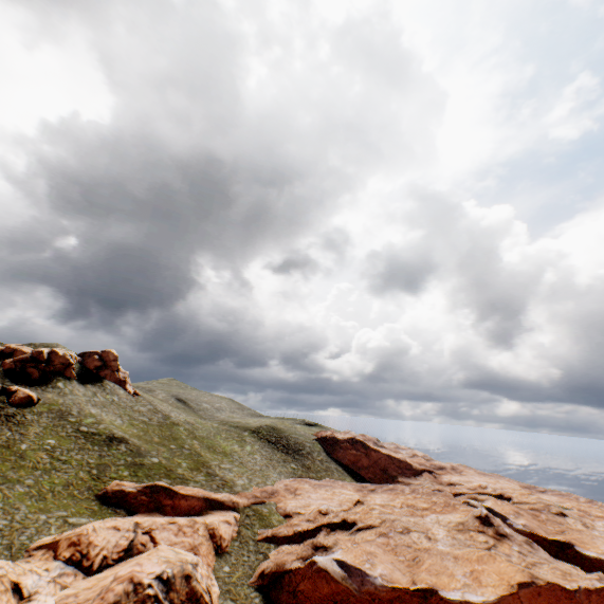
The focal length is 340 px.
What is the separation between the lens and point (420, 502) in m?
58.4

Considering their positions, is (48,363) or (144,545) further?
(48,363)

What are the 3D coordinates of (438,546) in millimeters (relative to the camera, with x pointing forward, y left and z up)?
(41133, -16509, -29594)

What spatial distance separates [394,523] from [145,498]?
32076 millimetres

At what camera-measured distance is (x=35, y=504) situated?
123 feet

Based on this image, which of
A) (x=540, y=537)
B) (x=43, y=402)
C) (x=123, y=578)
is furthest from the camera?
(x=43, y=402)

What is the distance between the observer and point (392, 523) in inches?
1743

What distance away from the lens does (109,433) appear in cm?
5639

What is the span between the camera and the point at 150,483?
147ft

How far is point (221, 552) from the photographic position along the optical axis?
1558 inches

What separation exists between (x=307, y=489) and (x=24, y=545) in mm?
38588

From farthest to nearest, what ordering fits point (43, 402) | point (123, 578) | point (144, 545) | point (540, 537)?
1. point (43, 402)
2. point (540, 537)
3. point (144, 545)
4. point (123, 578)

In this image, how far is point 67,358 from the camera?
6671 cm

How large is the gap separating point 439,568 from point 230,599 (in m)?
22.0

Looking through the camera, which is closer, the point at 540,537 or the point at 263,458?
the point at 540,537

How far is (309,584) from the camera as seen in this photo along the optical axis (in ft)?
109

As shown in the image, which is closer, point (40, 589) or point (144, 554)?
point (40, 589)

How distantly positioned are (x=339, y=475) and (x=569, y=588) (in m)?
42.2

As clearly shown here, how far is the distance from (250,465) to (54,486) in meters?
30.8

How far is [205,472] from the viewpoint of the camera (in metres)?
55.5

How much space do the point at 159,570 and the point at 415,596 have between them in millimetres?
23357

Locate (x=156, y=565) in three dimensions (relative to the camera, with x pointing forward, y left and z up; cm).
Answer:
(2835, 1200, -2175)

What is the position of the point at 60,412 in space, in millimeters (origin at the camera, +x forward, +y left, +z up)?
(57035, 40055, -18409)
